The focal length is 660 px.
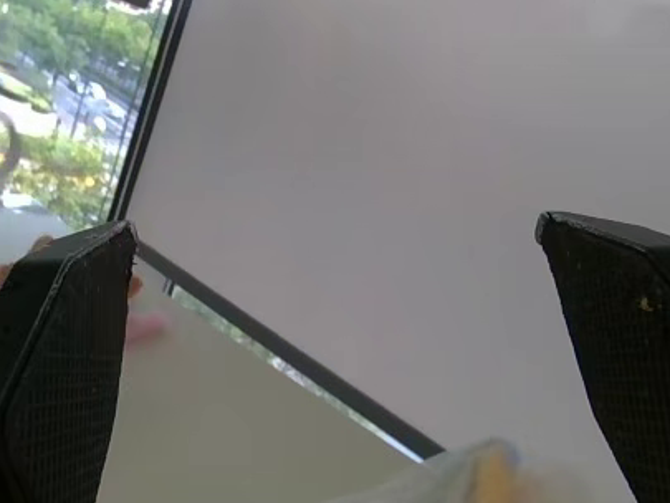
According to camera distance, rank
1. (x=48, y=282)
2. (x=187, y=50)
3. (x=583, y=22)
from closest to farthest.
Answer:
(x=48, y=282)
(x=583, y=22)
(x=187, y=50)

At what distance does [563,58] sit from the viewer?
0.697m

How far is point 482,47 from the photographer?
73.6cm

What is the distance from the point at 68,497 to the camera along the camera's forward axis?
2.78 inches

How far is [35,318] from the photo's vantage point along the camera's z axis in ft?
0.219

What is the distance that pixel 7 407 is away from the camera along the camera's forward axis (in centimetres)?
5.9

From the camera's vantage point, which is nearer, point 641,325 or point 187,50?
point 641,325

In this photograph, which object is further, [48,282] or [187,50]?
[187,50]

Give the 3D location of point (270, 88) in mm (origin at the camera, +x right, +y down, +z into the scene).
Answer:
(-88, -222, 880)

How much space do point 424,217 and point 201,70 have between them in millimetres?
408

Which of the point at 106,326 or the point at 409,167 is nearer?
the point at 106,326

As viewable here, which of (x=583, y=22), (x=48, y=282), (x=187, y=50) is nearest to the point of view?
(x=48, y=282)

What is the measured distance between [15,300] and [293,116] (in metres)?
0.818

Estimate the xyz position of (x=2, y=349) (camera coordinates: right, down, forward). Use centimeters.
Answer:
(-3.4, 1.0, 6.4)

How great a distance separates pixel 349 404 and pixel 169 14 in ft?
2.033

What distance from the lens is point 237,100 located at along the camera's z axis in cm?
91.0

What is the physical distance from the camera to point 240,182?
923mm

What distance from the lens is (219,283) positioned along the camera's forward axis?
0.969 metres

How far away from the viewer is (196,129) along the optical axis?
0.957m

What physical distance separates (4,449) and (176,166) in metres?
0.963

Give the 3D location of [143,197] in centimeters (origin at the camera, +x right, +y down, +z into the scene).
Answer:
(-30.9, -8.6, 103.1)

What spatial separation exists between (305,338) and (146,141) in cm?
40.6

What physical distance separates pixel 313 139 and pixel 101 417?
789mm
